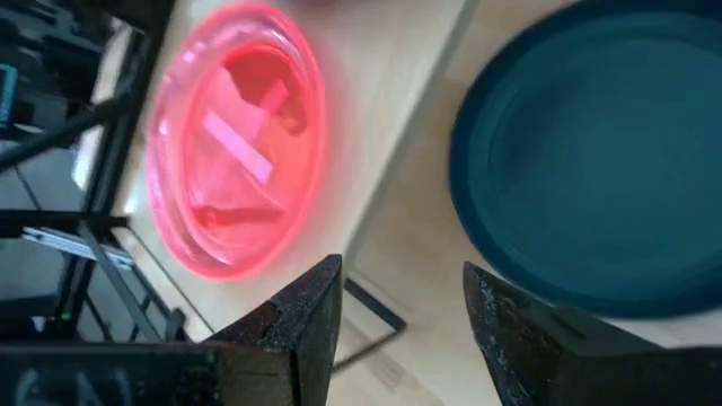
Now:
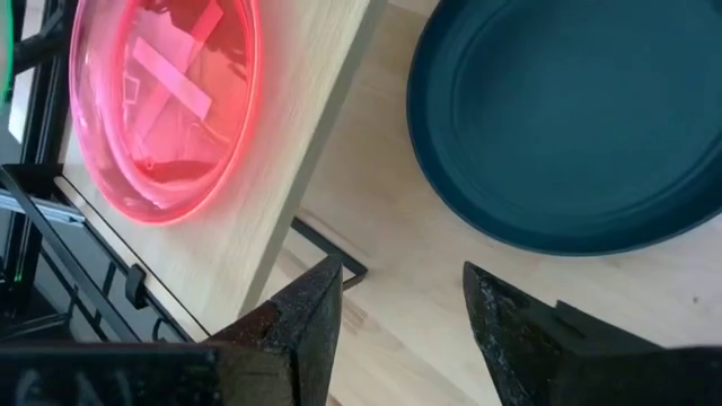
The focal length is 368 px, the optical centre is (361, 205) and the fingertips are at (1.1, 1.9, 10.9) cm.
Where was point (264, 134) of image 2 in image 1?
[324, 199]
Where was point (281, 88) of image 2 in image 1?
[341, 157]
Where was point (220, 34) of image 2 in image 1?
[285, 110]
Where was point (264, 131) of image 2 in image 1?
[324, 196]
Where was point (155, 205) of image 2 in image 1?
[216, 261]
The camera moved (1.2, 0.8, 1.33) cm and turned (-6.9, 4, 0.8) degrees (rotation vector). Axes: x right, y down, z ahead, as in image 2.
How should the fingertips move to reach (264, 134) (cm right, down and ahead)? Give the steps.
Match in image 1: (324, 199)
Lens distortion: small
With the camera's turn undone = (324, 199) rotated by (6.9, -4, -0.8) degrees = (297, 155)
Disparity in x = 297 − 264 = 33 px
Pixels from centre = 297 − 361 = -64 px
Depth = (focal length × move right − pixels from centre × move ahead) ÷ disparity = (368 × 1.2 − (-64) × 1.33) ÷ 33 = (441.6 − (-85.12)) ÷ 33 = 526.72 ÷ 33 = 16.0 cm
Right of the camera = (x − centre x) × depth ÷ focal length = (264 − 361) × 16.0 ÷ 368 = -4.2 cm
Down from the camera = (y − centre y) × depth ÷ focal length = (134 − 205) × 16.0 ÷ 368 = -3.1 cm
From the fingertips = (right, down, depth) − fingertips = (-4.2, -3.1, 16.0) − (1.1, 1.9, 10.9) = (-5.3, -5.0, 5.1) cm
Would the fingertips close on that exact spot? no
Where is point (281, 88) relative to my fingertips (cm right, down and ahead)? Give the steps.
Match in image 1: (341, 157)
Lens distortion: small
With the camera's turn undone = (341, 157) rotated by (6.9, -4, -0.8) degrees = (313, 111)
Disparity in x = 313 − 281 = 32 px
Pixels from centre = 313 − 361 = -48 px
Depth = (focal length × move right − pixels from centre × move ahead) ÷ disparity = (368 × 1.2 − (-48) × 1.33) ÷ 32 = (441.6 − (-63.84)) ÷ 32 = 505.44 ÷ 32 = 15.8 cm
Right of the camera = (x − centre x) × depth ÷ focal length = (281 − 361) × 15.8 ÷ 368 = -3.4 cm
Down from the camera = (y − centre y) × depth ÷ focal length = (88 − 205) × 15.8 ÷ 368 = -5.0 cm
From the fingertips = (right, down, depth) − fingertips = (-3.4, -5.0, 15.8) − (1.1, 1.9, 10.9) = (-4.5, -6.9, 4.9) cm
Would the fingertips close on that exact spot? no
